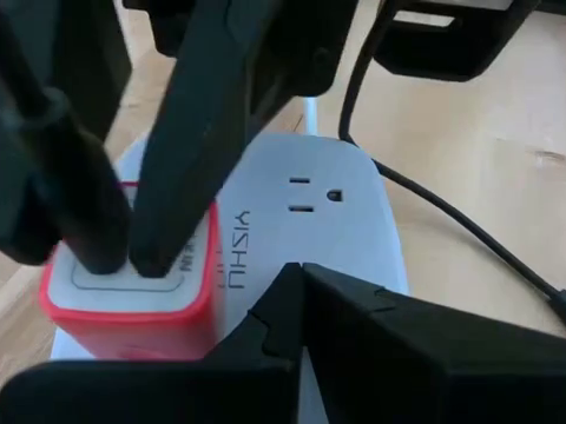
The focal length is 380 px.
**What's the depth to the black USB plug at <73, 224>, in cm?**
5.6 cm

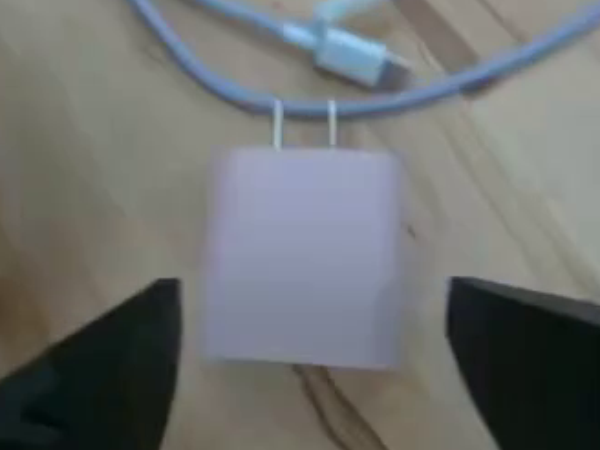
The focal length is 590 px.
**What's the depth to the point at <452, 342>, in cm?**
10.8 cm

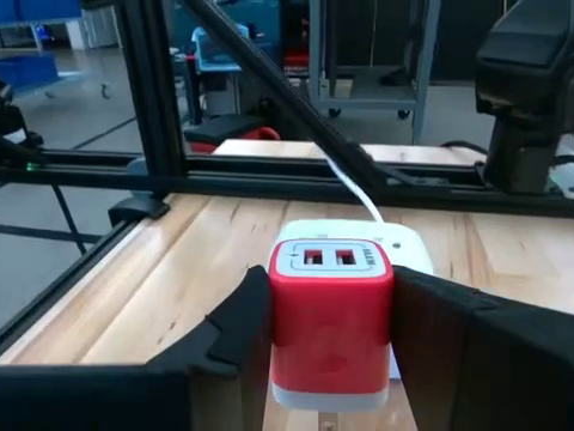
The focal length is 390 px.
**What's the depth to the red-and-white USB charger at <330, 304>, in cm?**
9.0 cm

